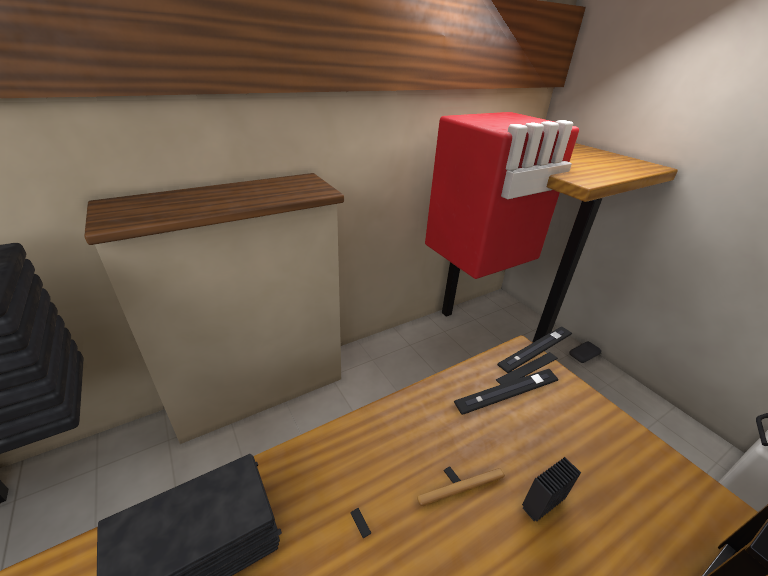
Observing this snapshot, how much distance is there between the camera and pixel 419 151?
209.2 centimetres

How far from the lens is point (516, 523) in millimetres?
957

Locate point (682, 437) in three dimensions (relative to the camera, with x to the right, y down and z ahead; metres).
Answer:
(1.644, 0.823, 2.065)

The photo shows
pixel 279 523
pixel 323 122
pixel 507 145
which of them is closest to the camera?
pixel 279 523

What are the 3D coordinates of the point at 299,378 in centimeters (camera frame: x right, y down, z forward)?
(-47.5, 50.8, 210.7)

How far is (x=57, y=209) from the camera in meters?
1.386

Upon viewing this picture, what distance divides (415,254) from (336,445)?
1571 mm

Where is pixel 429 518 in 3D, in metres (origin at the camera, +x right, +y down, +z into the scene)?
(0.116, 0.588, 0.957)

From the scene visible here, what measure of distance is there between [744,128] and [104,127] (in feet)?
8.666

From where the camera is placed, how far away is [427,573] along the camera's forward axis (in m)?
0.858

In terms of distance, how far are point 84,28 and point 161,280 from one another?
2.697 ft

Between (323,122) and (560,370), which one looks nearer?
(560,370)

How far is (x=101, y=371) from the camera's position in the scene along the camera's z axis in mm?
1775

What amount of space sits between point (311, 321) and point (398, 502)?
1.113 meters

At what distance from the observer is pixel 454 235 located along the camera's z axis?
1.965 m

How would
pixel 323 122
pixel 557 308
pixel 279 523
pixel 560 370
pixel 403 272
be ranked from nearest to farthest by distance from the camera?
pixel 279 523
pixel 560 370
pixel 323 122
pixel 557 308
pixel 403 272

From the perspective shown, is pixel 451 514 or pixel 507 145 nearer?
pixel 451 514

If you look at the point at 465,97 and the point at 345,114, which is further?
the point at 465,97

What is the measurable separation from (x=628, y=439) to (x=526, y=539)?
20.00 inches

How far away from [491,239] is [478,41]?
3.258 feet

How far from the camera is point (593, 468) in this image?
109.2 cm

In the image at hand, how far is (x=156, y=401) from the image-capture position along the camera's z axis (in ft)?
6.602

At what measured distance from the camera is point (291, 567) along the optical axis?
2.808 feet
